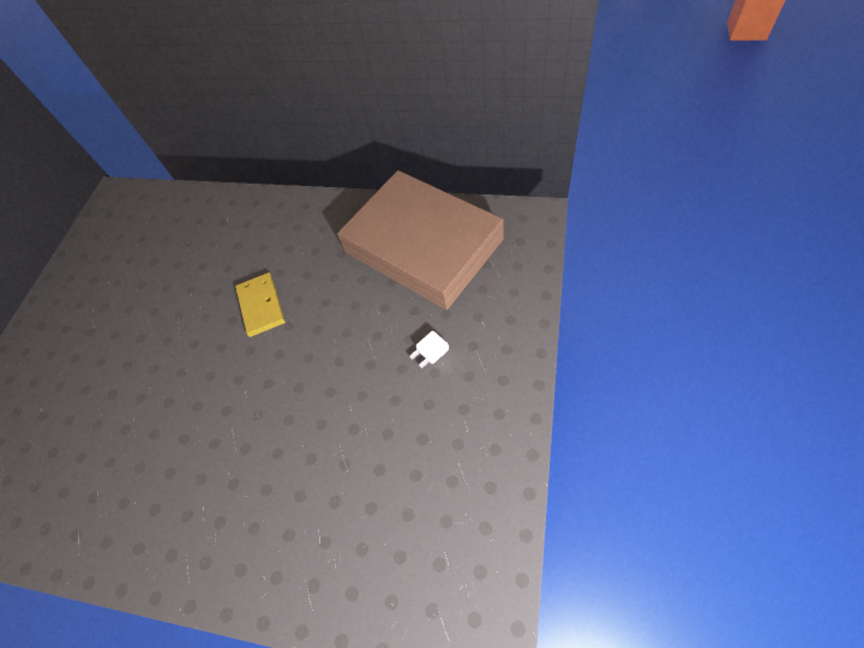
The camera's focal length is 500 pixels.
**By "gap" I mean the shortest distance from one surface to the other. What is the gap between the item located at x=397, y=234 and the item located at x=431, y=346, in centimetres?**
5 centimetres.

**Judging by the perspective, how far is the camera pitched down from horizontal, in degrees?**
60°.

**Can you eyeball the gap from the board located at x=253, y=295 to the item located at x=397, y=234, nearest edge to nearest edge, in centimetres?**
14 centimetres.

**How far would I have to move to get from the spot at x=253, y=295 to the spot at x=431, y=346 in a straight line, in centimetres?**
34 centimetres.

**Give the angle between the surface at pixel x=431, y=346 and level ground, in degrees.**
1°.

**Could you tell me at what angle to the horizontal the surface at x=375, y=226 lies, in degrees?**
0°.

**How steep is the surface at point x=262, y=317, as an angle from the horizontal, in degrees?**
0°.

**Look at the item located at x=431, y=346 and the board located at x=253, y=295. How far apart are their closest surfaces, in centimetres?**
23 centimetres.

